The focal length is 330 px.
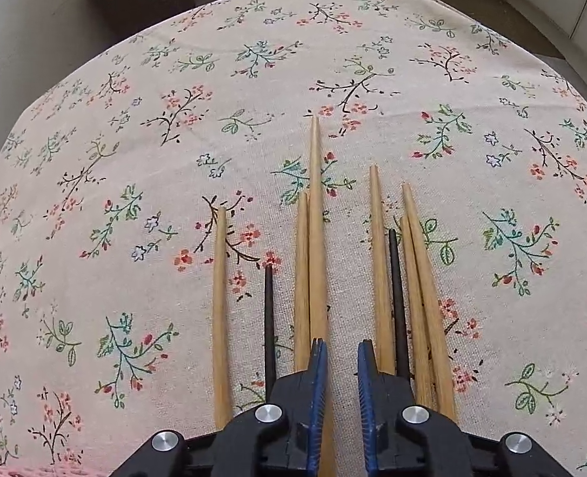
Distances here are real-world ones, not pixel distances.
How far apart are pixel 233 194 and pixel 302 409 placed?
12.1 cm

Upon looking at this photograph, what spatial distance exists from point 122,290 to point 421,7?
1.072ft

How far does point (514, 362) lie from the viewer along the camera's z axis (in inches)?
4.49

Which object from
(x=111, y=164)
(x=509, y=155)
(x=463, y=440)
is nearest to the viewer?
(x=463, y=440)

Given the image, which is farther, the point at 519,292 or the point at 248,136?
the point at 248,136

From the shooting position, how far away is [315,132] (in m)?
0.185

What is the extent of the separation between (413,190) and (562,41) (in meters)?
0.952

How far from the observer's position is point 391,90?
197 mm

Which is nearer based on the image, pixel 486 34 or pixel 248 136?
pixel 248 136

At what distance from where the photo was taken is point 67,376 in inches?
5.60

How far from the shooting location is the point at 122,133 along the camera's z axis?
21.8 centimetres

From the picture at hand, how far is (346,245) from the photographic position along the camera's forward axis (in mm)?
152

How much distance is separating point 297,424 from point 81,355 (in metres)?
0.138

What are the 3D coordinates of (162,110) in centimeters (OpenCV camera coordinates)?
(-9.8, -9.4, 21.9)

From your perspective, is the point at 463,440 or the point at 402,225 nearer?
the point at 463,440

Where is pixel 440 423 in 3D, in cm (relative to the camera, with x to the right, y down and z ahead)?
(3.4, 4.4, 6.5)

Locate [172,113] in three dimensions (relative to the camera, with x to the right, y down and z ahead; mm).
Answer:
(-88, -89, 216)

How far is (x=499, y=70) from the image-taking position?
0.673 feet

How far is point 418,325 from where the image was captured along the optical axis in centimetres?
12.9

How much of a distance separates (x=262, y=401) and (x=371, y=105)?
0.174 metres

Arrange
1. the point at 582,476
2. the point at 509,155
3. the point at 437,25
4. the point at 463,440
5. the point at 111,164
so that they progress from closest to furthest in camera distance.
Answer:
1. the point at 463,440
2. the point at 582,476
3. the point at 509,155
4. the point at 111,164
5. the point at 437,25

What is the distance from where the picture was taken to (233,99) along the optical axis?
0.212 meters

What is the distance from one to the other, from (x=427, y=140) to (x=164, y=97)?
0.190 meters
